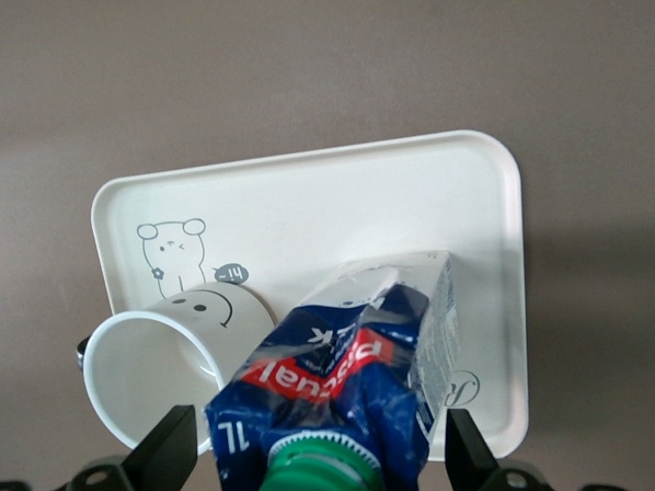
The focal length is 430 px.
The gripper tips — how far from the milk near (x=339, y=362) in centimeters?

4

